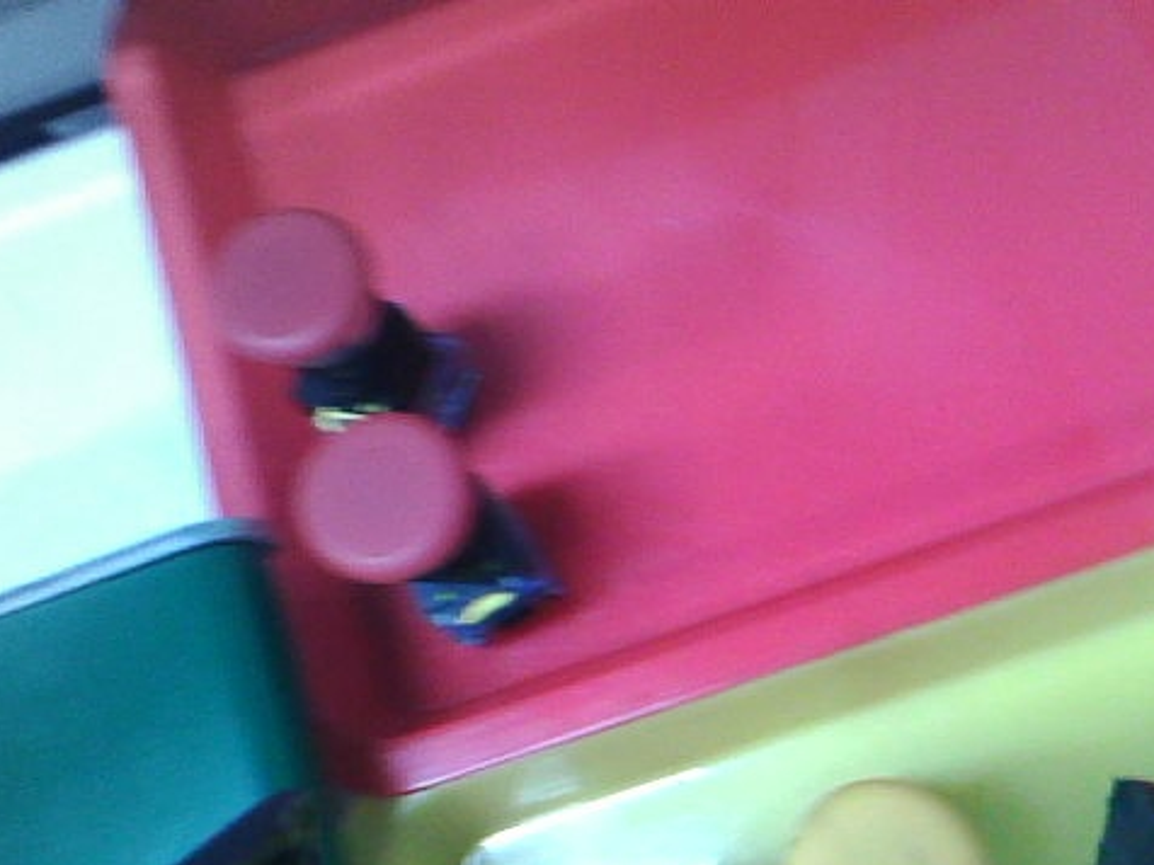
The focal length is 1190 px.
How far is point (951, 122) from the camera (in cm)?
34.8
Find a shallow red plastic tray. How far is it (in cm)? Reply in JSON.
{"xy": [881, 316], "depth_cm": 33.6}
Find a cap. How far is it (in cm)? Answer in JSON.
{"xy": [386, 497], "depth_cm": 25.5}
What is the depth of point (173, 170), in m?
0.337
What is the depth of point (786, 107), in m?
0.355
